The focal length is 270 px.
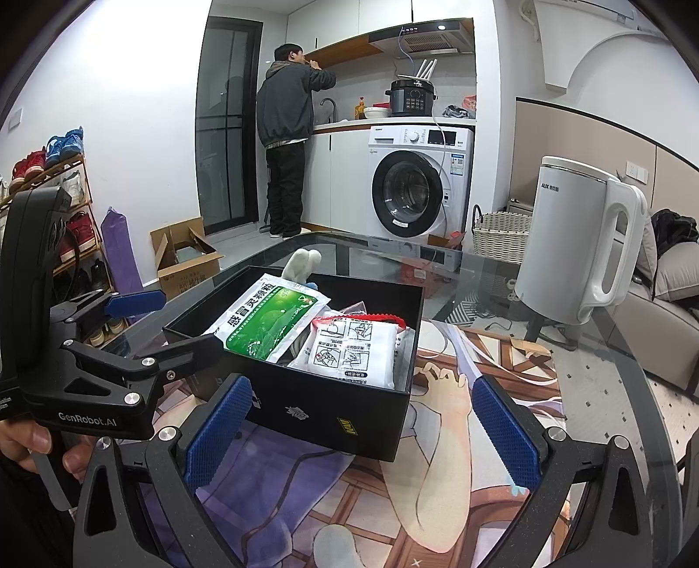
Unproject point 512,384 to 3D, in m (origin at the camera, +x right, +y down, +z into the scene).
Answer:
(0.140, 0.076, 0.214)

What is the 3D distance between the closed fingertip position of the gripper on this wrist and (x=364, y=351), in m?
0.03

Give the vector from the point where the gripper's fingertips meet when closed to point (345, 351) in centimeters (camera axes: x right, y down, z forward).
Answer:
(-1.1, -0.8, 2.4)

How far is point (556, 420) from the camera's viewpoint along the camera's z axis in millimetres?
171

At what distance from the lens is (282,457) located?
0.511 feet

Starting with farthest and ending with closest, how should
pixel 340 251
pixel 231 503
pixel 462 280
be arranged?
pixel 340 251, pixel 462 280, pixel 231 503

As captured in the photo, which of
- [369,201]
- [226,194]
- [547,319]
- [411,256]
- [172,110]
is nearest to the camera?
[547,319]

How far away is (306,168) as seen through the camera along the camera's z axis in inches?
74.87

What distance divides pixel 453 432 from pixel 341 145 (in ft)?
6.06

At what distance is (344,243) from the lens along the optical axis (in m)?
0.62

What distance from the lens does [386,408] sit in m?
0.13

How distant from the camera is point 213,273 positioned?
117.3 centimetres

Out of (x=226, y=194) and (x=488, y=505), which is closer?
(x=488, y=505)

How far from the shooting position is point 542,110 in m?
1.08

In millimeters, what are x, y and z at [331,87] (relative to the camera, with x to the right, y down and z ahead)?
(-236, -1622, 1525)

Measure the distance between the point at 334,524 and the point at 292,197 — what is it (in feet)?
6.68

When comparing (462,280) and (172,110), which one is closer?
(462,280)

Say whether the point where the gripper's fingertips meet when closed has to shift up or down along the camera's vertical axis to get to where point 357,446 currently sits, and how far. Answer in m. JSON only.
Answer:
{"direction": "down", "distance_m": 0.056}

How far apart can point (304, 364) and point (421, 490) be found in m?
0.11

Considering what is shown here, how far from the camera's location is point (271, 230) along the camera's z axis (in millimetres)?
2073

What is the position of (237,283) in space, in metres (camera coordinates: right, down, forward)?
(-0.118, -0.018, 0.234)

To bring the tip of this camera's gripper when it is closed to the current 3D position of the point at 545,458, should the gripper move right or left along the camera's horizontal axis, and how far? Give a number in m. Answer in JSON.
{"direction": "right", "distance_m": 0.051}

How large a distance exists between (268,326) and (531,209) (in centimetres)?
149.1

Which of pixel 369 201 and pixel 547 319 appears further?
pixel 369 201

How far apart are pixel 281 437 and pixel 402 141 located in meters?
1.48

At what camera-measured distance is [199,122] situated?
146.3cm

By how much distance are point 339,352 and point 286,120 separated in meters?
1.95
